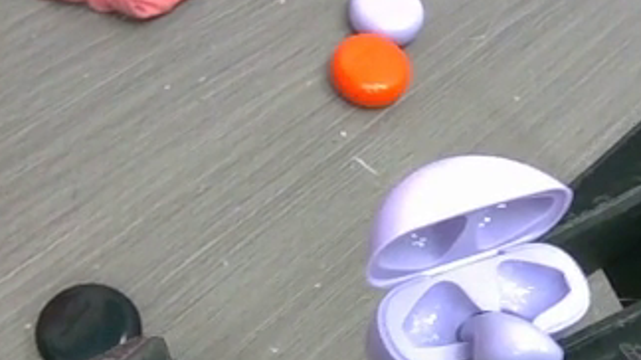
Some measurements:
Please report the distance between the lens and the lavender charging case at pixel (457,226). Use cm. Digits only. 14.9
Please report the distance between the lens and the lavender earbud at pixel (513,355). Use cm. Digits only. 14.1
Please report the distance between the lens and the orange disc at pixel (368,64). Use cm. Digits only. 47.4
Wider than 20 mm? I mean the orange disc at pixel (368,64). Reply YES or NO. YES
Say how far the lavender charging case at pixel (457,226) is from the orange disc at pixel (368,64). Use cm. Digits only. 34.7
